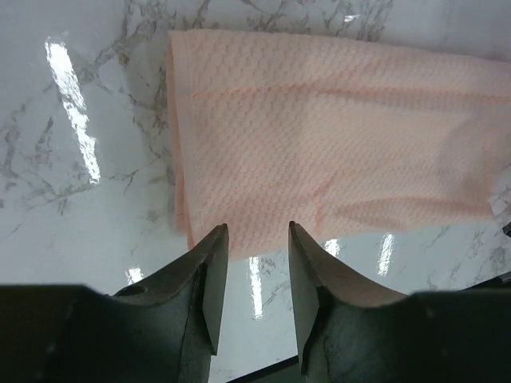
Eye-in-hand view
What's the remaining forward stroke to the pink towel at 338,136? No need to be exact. 7 cm
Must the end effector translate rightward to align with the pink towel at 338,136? yes
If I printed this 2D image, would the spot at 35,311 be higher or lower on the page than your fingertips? lower
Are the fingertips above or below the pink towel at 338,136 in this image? below
